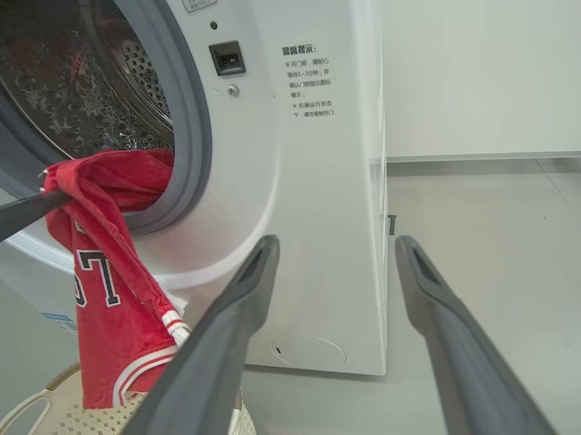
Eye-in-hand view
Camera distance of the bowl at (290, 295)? I can't tell, because I don't see any bowl.
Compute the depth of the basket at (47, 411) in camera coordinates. 0.354 m
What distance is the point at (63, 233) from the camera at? 0.243 m
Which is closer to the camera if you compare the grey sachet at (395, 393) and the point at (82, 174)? There isn't a grey sachet in this view.
